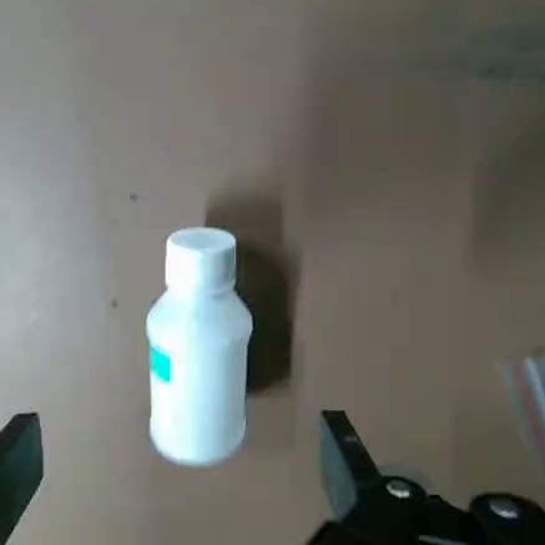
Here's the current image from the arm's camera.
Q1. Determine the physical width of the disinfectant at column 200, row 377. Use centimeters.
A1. Approximately 4.1cm.

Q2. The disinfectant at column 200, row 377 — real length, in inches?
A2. I'd put the disinfectant at column 200, row 377 at 4.2in.

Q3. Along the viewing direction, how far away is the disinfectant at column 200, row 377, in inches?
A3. 7.9in or so.

